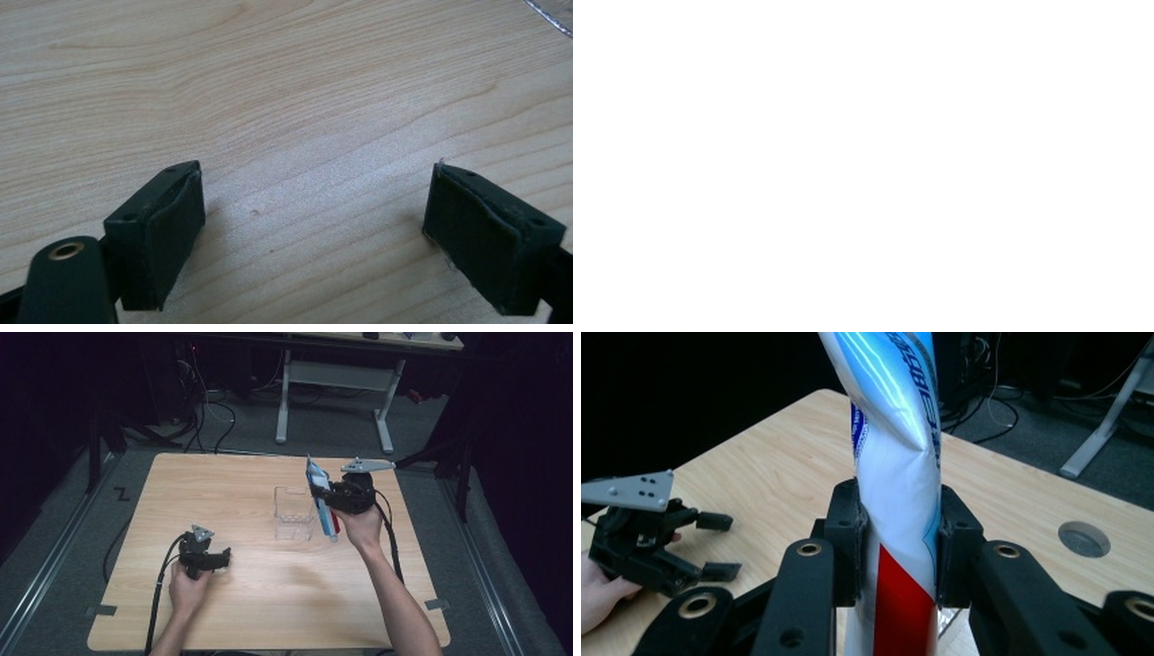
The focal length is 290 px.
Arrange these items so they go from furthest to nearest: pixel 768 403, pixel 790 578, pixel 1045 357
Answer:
pixel 1045 357, pixel 768 403, pixel 790 578

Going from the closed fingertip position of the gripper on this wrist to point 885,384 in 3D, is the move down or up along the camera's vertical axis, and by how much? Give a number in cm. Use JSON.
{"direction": "up", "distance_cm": 3.4}

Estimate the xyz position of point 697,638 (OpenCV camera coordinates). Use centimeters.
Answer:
(-2.9, 2.5, 5.1)

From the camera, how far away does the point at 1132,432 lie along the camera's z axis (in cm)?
136.2

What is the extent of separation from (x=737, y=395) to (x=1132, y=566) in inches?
35.33

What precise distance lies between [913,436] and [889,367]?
19mm

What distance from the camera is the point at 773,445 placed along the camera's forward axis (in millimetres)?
513

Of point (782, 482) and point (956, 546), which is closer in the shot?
point (956, 546)

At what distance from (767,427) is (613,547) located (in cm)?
34.4

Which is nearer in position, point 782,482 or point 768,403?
point 782,482

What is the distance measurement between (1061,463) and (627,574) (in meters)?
1.481

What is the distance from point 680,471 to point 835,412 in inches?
11.47

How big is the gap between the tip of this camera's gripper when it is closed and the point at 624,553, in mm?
279

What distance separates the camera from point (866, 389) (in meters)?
0.075

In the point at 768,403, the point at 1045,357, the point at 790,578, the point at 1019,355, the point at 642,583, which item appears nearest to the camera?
the point at 790,578

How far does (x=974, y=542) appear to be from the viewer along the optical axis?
7.6cm

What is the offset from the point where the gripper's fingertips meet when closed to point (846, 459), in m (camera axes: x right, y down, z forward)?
(-0.041, -0.061, 0.353)

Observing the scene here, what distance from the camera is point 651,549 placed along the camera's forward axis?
0.284m

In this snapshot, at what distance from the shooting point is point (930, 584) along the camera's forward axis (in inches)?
3.19

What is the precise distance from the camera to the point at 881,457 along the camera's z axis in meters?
0.079

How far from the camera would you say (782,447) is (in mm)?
508

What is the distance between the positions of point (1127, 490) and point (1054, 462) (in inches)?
10.73

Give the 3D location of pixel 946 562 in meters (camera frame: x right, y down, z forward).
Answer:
(0.021, 0.018, 0.079)

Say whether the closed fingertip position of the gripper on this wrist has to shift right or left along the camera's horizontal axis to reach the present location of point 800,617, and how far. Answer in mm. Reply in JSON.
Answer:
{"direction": "left", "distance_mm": 21}

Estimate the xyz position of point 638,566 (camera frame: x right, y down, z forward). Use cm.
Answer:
(-21.0, 6.7, 26.7)

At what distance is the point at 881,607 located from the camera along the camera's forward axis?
8.2 centimetres
